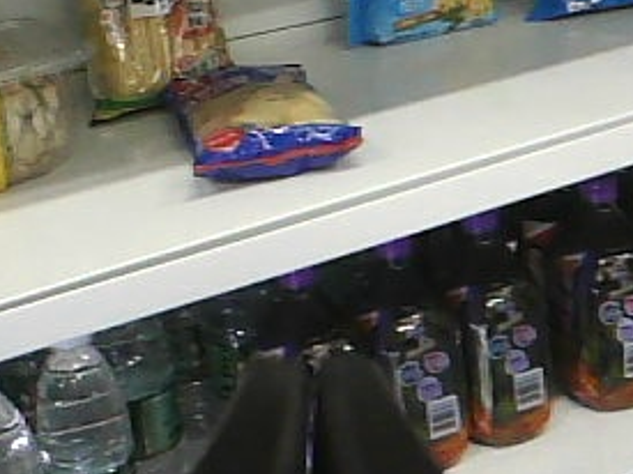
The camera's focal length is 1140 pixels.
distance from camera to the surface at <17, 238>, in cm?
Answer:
Depth: 72.3 centimetres.
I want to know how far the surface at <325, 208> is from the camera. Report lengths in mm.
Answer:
That's 718 millimetres.
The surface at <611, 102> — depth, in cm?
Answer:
About 83.4 centimetres from the camera.
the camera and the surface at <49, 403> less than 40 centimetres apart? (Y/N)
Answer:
N.
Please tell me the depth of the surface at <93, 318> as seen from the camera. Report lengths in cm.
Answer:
About 66.1 centimetres.
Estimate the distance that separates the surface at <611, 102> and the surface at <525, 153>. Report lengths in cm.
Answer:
The distance is about 10.6 centimetres.
